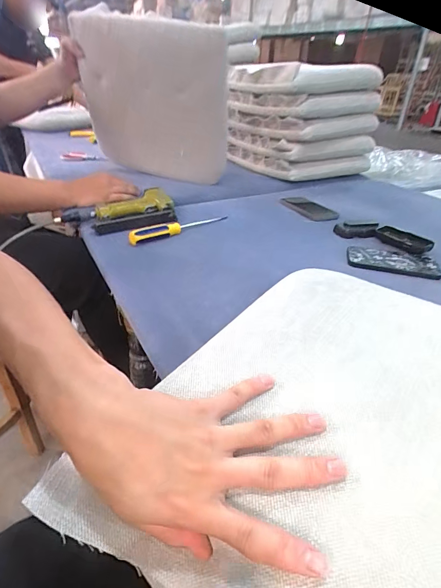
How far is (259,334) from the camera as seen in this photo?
377 millimetres

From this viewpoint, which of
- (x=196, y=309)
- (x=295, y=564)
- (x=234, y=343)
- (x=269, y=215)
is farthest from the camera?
(x=269, y=215)

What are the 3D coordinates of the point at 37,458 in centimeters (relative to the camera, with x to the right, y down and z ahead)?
(-56.9, 51.3, 108.9)

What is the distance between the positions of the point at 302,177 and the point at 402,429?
3.026 ft

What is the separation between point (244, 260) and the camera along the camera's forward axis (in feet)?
2.17

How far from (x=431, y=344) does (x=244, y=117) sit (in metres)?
0.95

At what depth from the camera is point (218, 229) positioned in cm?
77.8

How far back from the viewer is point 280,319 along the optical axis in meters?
0.40

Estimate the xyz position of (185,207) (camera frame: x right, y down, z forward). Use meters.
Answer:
(-0.094, -0.232, 0.937)

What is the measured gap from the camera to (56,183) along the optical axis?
0.81m

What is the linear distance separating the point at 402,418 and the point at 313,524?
0.12m

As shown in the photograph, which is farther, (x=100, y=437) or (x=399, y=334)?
(x=399, y=334)

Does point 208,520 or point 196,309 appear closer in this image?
point 208,520

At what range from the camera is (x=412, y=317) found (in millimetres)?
403

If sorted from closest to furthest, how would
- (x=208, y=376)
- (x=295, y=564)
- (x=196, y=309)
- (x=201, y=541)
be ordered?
(x=295, y=564) → (x=201, y=541) → (x=208, y=376) → (x=196, y=309)

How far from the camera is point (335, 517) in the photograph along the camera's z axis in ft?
0.76

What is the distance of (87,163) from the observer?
1254 millimetres

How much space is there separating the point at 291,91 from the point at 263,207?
0.31m

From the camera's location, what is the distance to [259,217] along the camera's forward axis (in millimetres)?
853

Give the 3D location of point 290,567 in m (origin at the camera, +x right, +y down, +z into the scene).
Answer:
(0.041, 0.161, 0.206)

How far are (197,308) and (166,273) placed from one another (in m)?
0.11

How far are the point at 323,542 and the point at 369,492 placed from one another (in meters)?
0.05

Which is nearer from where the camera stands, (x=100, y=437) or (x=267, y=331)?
(x=100, y=437)
